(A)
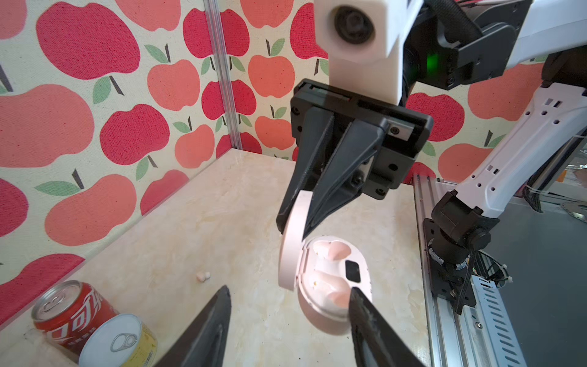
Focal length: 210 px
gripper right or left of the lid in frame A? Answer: Right
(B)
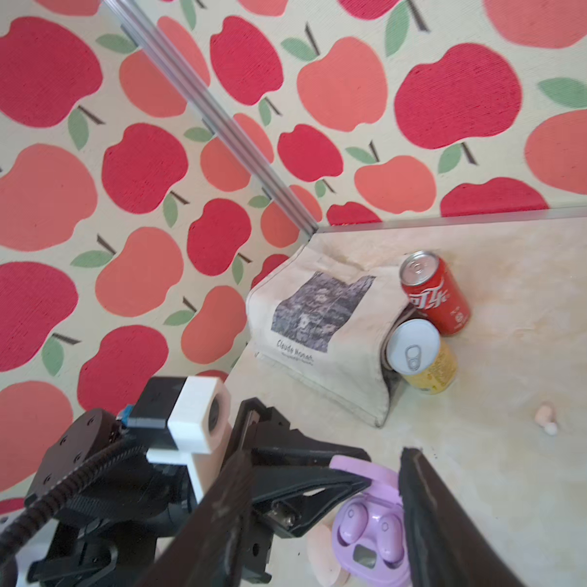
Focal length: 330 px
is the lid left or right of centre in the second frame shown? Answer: Right
